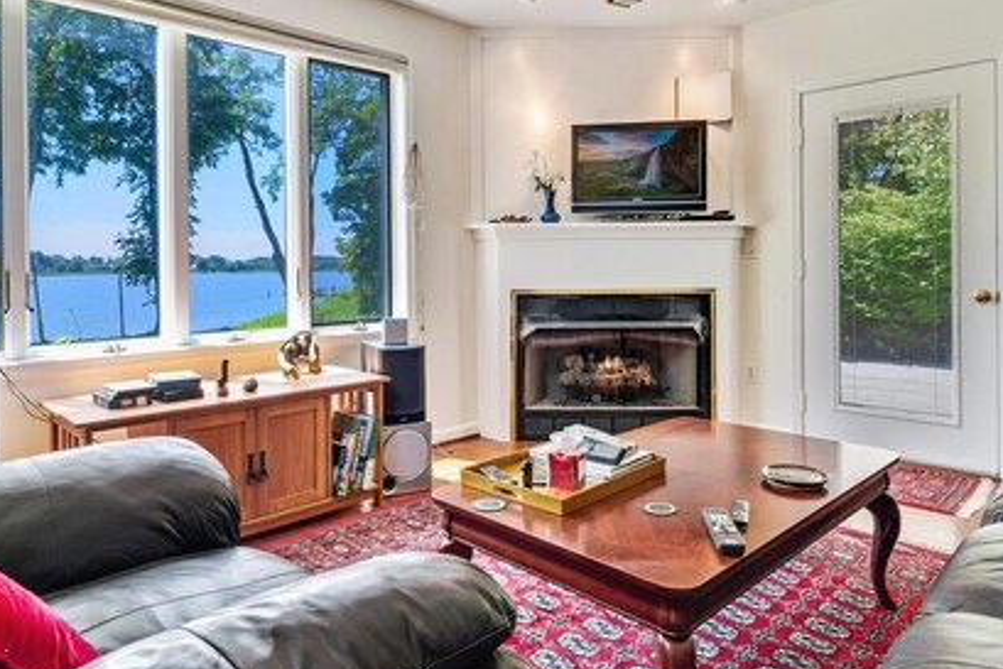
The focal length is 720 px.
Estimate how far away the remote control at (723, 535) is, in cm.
157.8
